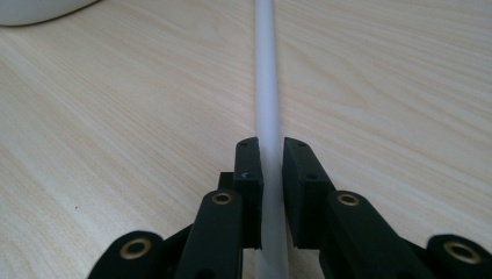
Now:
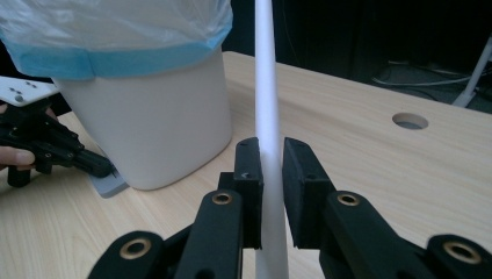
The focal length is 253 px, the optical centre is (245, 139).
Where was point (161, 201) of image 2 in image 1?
[50, 43]
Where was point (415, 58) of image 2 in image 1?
out of view
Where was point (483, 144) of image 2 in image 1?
out of view
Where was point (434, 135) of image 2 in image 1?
out of view
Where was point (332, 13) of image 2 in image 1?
out of view
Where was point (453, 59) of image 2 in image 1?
out of view
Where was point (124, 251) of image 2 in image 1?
on the gripper
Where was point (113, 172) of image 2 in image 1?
out of view
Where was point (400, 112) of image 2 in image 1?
out of view
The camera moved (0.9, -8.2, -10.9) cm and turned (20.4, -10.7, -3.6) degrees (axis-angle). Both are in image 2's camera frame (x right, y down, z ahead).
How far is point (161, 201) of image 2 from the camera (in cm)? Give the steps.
Same point in image 1: (50, 43)
Lens distortion: small
With the camera's turn undone = (50, 43) rotated by (-20.4, 10.7, 3.6) degrees = (129, 134)
Shift in y = 134 - 201 = -67 px
Pixels from centre = 134 - 139 = -5 px
Depth = (focal length * move down - pixels from centre * move ahead) / shift = (253 * (-8.2) - (-5) * (-10.9)) / (-67) = (-2074.6 - 54.5) / (-67) = -2129.1 / (-67) = 31.8 cm
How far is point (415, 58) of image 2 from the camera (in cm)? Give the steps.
Same point in image 1: out of view, so can't triangulate
Depth by eye ≈ 190.8 cm
